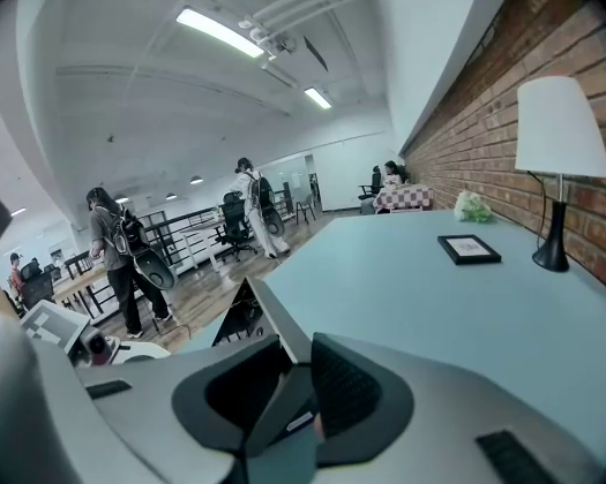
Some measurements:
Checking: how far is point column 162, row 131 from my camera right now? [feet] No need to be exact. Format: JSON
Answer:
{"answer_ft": 10}
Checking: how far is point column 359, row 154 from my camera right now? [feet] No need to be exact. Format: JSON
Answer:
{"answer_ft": 14}
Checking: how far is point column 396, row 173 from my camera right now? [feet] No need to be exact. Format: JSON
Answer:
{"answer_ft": 8}
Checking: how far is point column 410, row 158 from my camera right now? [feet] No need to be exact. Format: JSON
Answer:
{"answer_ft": 9}
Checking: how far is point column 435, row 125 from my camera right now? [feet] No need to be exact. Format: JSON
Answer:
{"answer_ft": 4}
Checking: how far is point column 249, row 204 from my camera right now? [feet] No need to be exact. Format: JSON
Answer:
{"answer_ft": 9}
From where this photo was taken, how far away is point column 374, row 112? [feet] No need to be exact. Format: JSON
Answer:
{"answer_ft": 12}
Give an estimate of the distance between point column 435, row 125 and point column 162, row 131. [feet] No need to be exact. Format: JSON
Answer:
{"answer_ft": 17}
